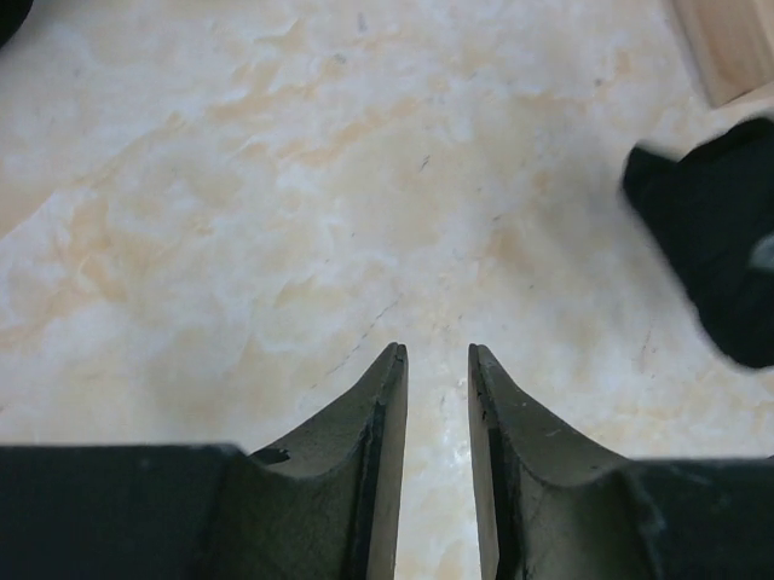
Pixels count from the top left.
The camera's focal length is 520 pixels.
> Determine if the end effector, advanced 10 cm along its pointing direction, would still be short of the black cloth at (711, 199). (Y/N)
N
> My fingers vs the black cloth at (711, 199): how far apart, left to right? I need it in cm. Reply in plain English.
My estimate is 11 cm to the right.
